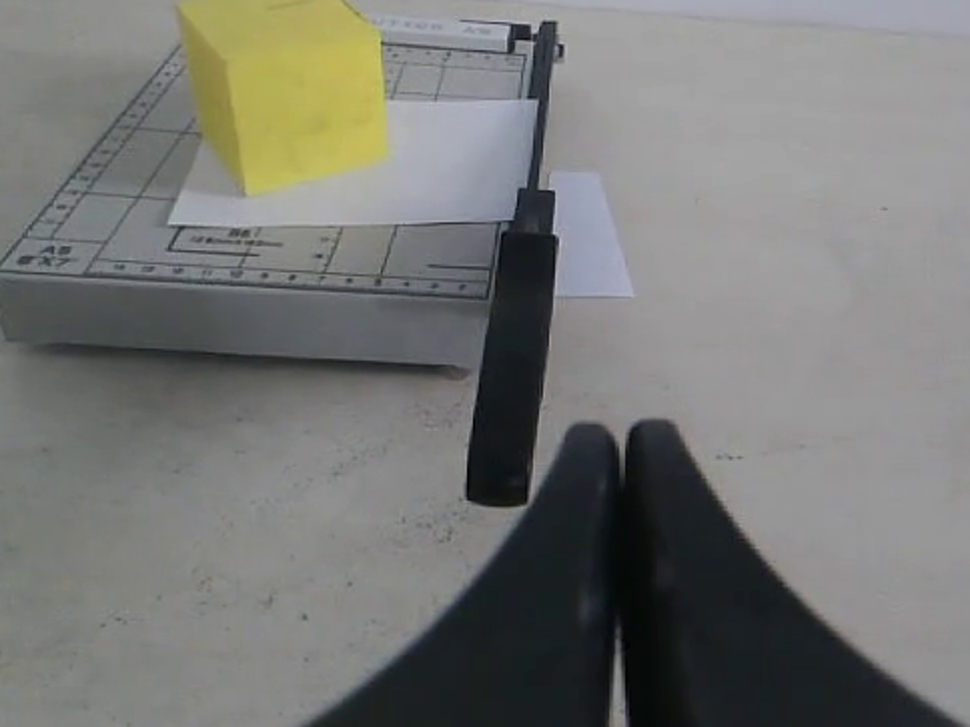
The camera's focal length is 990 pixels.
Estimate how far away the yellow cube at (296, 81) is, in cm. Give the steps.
Real size ≈ 7.8 cm
Edge pixels: (197, 102), (381, 64)
Apparent size = √((381 − 197)² + (102 − 64)²) = 188 px
Depth = focal length × real size / apparent size = 990 × 7.8 / 188 = 41.1 cm
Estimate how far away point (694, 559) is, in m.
0.085
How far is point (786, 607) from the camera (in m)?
0.078
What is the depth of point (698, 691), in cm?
6.6
